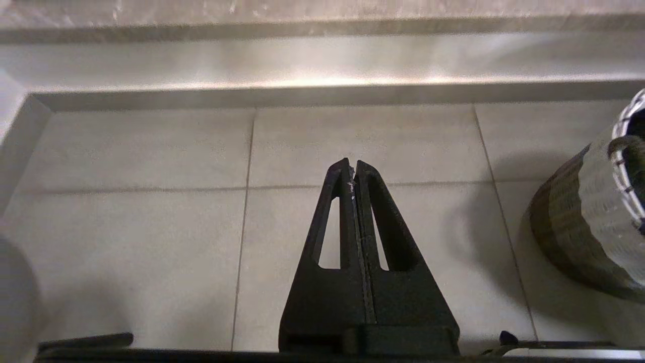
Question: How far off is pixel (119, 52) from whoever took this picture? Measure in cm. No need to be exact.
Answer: 76 cm

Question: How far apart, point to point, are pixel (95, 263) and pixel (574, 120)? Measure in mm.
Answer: 1234 mm

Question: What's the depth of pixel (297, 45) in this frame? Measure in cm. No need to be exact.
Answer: 75 cm

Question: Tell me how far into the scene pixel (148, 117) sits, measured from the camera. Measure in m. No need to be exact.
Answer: 0.90 m

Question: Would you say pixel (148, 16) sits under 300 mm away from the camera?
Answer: Nope

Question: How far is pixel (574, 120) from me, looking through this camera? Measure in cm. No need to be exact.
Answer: 86 cm

